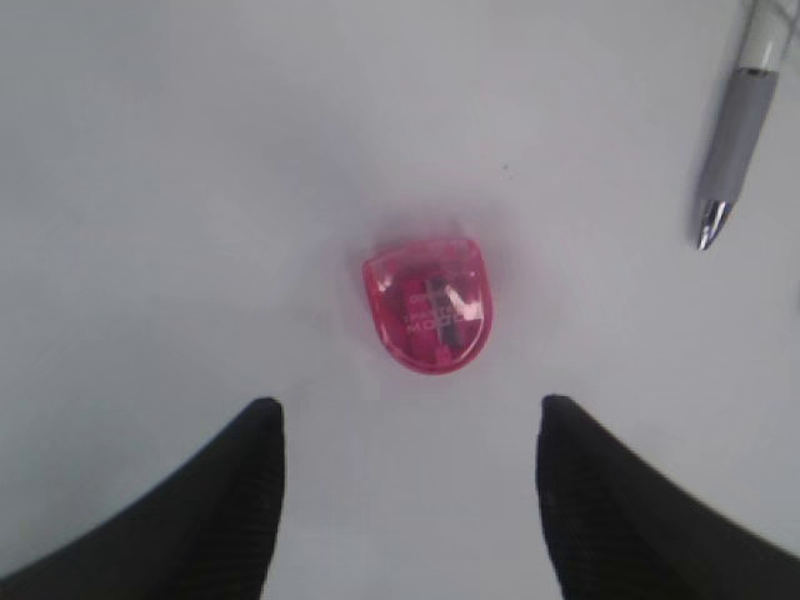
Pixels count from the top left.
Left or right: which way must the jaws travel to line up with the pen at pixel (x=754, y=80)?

Right

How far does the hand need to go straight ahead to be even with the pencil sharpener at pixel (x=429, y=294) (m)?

0.069 meters

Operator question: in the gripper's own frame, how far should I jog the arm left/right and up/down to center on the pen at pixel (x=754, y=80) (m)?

Right by 0.101 meters, then up by 0.062 meters

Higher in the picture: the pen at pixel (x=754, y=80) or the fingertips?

The pen at pixel (x=754, y=80)

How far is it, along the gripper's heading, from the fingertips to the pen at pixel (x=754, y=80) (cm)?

9.1 centimeters

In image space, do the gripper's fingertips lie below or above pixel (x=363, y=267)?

Below

